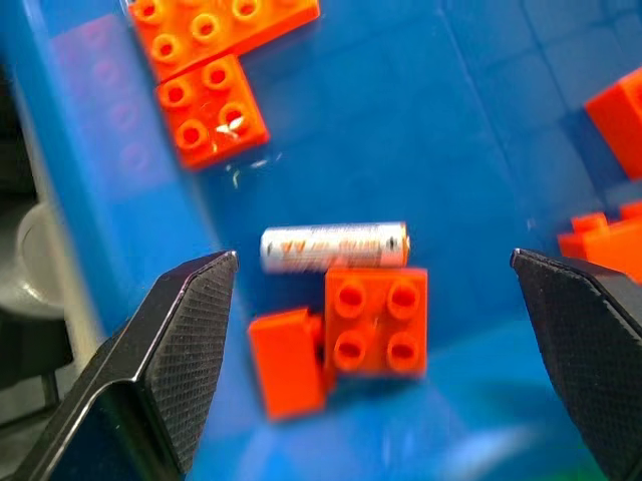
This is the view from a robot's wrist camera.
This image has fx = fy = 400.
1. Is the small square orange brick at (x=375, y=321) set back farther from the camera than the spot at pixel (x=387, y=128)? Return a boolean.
false
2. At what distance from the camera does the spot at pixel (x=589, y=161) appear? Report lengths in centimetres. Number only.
14
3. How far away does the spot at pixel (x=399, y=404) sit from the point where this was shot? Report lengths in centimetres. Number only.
11
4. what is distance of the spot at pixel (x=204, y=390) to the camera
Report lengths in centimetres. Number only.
8
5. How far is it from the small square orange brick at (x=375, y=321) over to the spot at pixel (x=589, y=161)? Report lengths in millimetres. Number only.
95
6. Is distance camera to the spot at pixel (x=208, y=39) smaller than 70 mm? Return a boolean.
false
